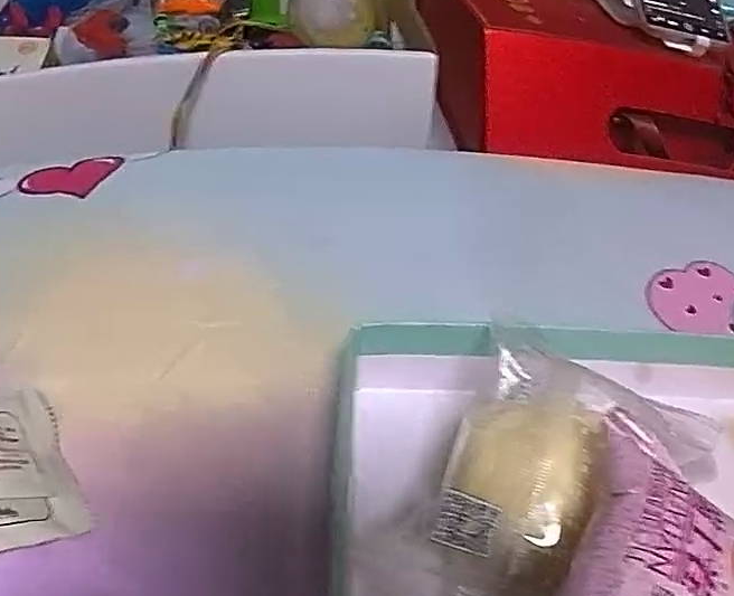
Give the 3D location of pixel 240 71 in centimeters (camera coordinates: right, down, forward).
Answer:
(-6.8, -13.5, 38.6)

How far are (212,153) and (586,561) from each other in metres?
0.30

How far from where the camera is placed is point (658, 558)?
13.5cm

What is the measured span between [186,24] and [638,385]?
0.48 meters

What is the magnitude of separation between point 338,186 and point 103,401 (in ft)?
0.56

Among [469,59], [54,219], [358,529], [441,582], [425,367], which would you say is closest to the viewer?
[441,582]

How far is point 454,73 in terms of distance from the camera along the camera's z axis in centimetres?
50.2

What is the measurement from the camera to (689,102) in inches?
17.82

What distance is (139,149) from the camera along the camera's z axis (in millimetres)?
405

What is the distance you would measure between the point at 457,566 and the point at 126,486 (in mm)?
111

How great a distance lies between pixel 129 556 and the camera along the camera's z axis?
19.1 cm

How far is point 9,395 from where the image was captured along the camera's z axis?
234 mm

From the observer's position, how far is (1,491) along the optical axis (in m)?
0.19

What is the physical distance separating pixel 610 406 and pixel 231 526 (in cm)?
12.4

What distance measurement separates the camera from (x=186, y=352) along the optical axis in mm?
257

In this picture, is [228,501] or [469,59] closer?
[228,501]

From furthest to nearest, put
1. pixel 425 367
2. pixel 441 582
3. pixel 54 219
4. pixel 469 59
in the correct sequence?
pixel 469 59 → pixel 54 219 → pixel 425 367 → pixel 441 582

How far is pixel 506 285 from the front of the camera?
0.994ft

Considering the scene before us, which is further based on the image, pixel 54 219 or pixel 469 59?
pixel 469 59

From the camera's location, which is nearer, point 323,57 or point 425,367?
point 425,367

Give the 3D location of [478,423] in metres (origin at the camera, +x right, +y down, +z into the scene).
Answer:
(0.033, 0.035, 0.197)

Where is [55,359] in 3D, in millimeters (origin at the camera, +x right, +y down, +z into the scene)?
(-121, 22, 249)

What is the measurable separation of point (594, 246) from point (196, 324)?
0.649 ft
